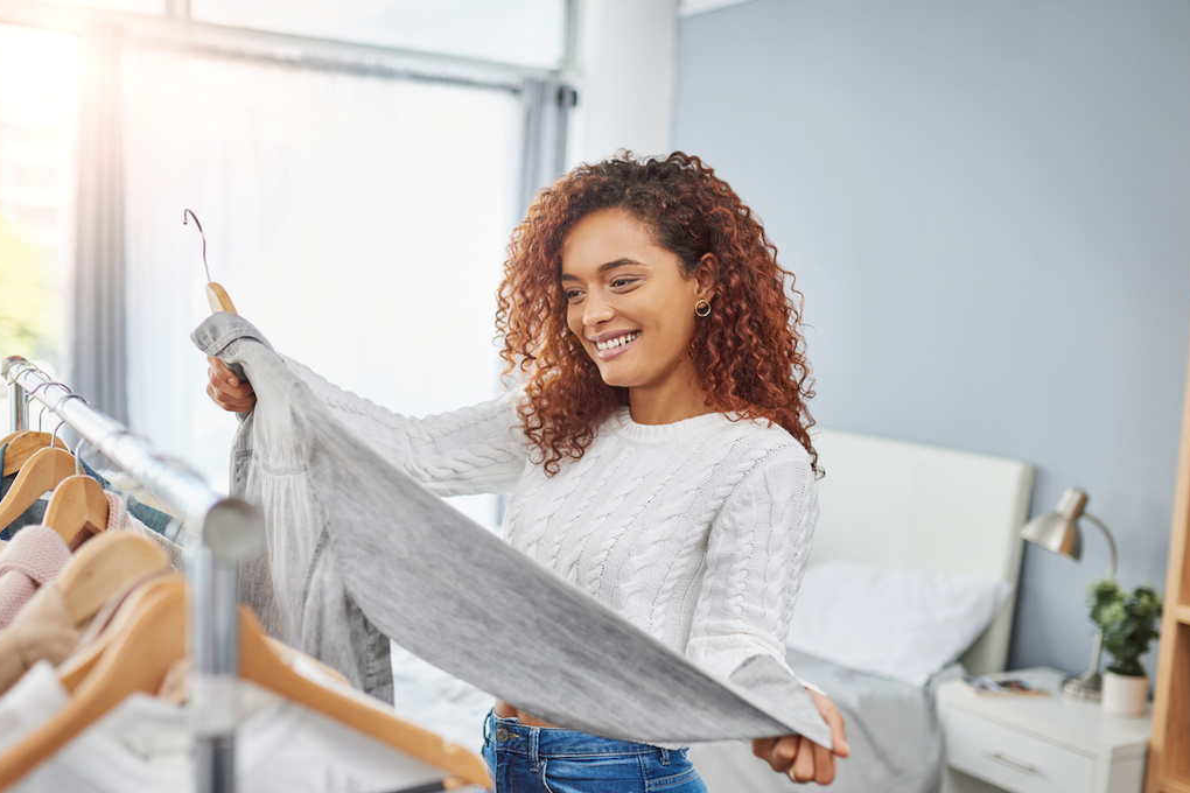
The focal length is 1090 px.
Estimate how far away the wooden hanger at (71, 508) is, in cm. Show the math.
Opposite edges: (100, 485), (55, 531)
Real size ≈ 6.1 cm
Apparent size = √((100 - 55)² + (531 - 485)²) = 64 px
Distance from the camera = focal length × real size / apparent size = 1090 × 6.1 / 64 = 103.9 cm
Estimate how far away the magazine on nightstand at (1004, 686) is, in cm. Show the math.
Opposite edges: (970, 686), (1047, 690)
Real size ≈ 17.4 cm
Apparent size = √((1047 - 970)² + (690 - 686)²) = 77 px
Distance from the camera = focal length × real size / apparent size = 1090 × 17.4 / 77 = 246.3 cm
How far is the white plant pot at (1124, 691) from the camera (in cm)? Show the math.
Opposite edges: (1101, 694), (1147, 694)
Real size ≈ 9.7 cm
Apparent size = 1147 - 1101 = 46 px
Distance from the camera = focal length × real size / apparent size = 1090 × 9.7 / 46 = 229.8 cm
